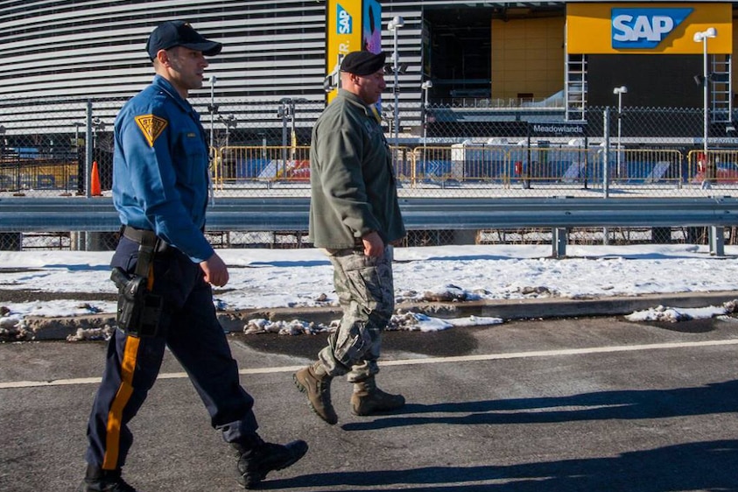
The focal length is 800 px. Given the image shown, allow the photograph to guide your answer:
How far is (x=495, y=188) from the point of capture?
19499 mm

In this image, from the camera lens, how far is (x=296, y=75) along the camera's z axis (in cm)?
4361

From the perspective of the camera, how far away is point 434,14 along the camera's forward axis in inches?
1734

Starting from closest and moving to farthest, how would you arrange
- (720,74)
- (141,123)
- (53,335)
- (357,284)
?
1. (141,123)
2. (357,284)
3. (53,335)
4. (720,74)

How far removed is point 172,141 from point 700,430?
9.20ft

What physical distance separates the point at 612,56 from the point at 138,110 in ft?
136

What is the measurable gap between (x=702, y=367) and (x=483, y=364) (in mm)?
1363

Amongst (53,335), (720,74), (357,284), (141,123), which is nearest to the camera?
(141,123)

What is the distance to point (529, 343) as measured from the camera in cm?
572

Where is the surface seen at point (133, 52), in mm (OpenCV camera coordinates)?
(-13682, -11338, 46851)

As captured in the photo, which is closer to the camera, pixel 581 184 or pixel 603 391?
pixel 603 391

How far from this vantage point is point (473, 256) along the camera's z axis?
32.6 ft

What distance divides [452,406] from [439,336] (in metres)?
1.60

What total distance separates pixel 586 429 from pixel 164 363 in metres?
2.70

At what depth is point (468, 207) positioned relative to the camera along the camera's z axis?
9313mm

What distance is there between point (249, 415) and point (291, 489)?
341 mm

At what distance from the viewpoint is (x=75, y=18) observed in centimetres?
4890

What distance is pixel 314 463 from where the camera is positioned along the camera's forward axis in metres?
3.63

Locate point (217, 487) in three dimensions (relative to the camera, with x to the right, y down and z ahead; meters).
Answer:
(-0.61, 0.96, 3.37)

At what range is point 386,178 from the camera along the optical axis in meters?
4.22

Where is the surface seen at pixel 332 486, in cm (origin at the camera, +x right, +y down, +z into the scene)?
(-14, 97, 337)

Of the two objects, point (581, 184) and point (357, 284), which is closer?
point (357, 284)

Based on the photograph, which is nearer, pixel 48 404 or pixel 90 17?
pixel 48 404
